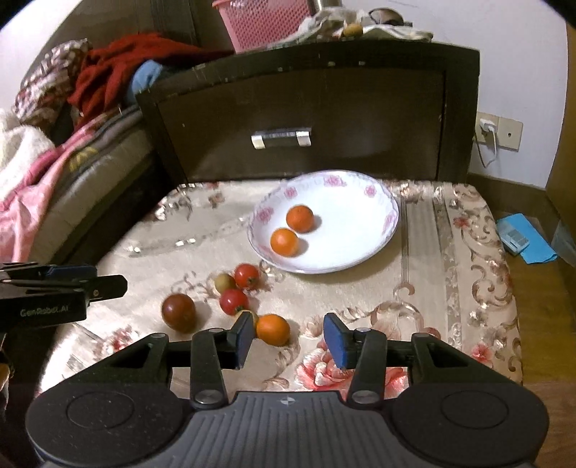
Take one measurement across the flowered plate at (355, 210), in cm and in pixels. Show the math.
True size ≈ 17.8 cm
Opposite edges: (247, 234), (398, 209)
Size in the image = √((398 − 247)² + (234 − 209)²) = 153 px
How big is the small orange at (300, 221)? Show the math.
True size ≈ 3.4 cm
Opposite edges: (300, 205), (300, 232)
Size in the image = 232 − 205 = 27 px
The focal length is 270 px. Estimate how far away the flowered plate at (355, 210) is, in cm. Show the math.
Depth = focal length × true size / size in the image = 270 × 17.8 / 153 = 31.4 cm
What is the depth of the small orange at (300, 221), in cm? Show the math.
Depth = focal length × true size / size in the image = 270 × 3.4 / 27 = 34.0 cm
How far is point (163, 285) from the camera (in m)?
0.33
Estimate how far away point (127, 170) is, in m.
0.42
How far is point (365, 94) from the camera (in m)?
0.28
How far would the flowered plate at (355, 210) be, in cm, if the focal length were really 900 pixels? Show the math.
Depth = focal length × true size / size in the image = 900 × 17.8 / 153 = 104.7 cm
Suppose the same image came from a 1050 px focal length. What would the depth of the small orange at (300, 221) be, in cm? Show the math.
Depth = focal length × true size / size in the image = 1050 × 3.4 / 27 = 132.2 cm
